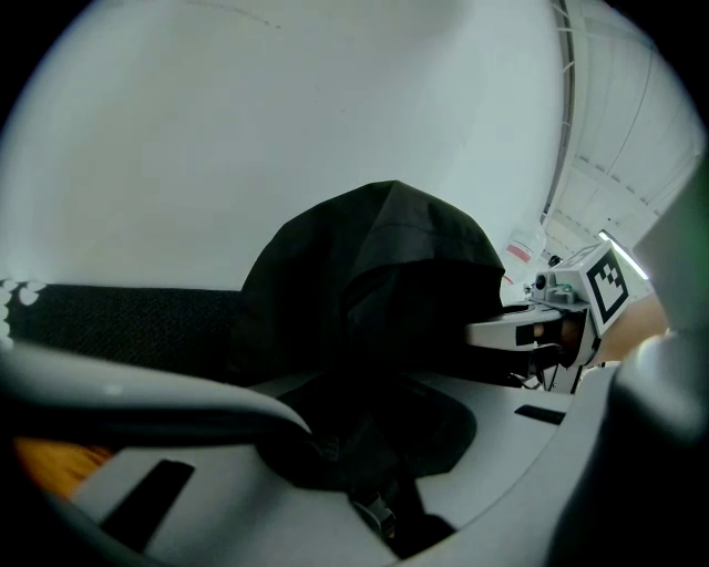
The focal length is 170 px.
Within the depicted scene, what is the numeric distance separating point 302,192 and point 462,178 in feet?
1.129

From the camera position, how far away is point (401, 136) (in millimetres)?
177

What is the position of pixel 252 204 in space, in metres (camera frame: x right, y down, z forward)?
(-0.105, -0.080, 0.145)

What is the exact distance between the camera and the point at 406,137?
0.181m

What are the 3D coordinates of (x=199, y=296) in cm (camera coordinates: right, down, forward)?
(-18.8, 1.6, 15.9)

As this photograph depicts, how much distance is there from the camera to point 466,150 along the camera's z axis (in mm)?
247

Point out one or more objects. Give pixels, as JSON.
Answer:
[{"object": "backpack", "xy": [377, 277]}]

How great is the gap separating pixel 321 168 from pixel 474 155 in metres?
0.353

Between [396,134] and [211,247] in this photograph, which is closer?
[211,247]

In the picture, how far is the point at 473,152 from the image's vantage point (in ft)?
0.853

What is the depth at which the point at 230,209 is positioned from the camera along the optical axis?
0.447 ft

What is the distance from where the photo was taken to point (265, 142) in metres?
0.115

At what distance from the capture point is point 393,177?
215 mm

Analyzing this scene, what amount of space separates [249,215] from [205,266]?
3.13 inches

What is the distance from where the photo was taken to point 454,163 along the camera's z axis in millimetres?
256

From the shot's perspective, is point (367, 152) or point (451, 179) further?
point (451, 179)

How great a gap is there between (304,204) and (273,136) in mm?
78

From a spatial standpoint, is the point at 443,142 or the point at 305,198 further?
the point at 443,142
